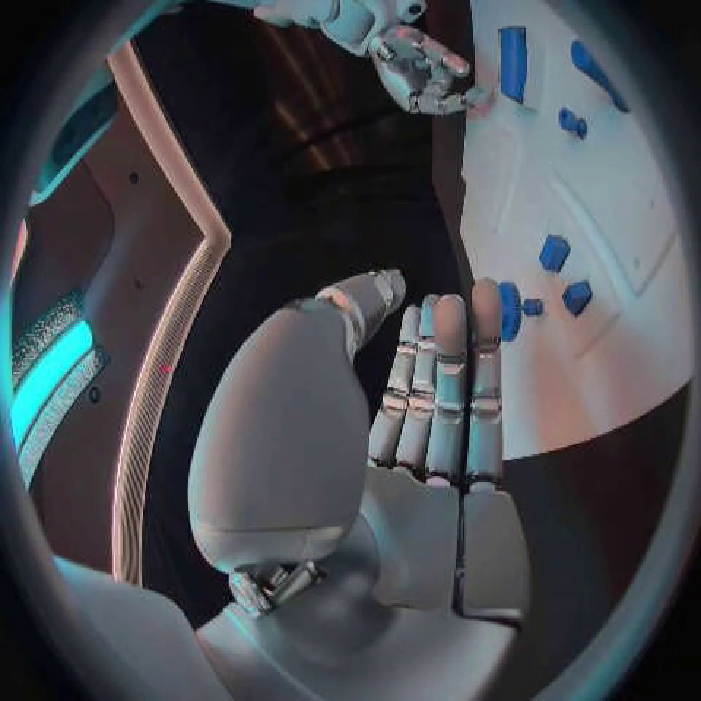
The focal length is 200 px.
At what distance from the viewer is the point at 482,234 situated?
0.798 ft

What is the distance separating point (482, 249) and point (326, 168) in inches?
42.54

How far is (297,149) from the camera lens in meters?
0.867

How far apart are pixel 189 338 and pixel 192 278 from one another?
398 mm

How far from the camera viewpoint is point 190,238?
1.144 meters

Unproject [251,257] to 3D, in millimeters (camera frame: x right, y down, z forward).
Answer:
(-795, -589, 1376)

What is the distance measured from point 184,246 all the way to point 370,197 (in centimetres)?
140.5

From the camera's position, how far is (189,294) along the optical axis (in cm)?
123.4

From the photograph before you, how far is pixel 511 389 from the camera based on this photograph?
8.03 inches

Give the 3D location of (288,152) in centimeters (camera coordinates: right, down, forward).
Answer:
(-37.0, -91.1, 88.3)

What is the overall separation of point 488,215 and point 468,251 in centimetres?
11.2

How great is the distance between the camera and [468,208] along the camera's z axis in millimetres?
278

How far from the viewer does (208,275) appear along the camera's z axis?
1.358 meters

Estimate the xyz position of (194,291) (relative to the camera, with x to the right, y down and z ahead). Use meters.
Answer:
(-1.282, -0.390, 1.278)

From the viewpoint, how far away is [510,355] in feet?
0.672

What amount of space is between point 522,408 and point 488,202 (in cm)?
21.8

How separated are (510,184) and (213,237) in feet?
6.084

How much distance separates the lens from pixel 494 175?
0.172 metres
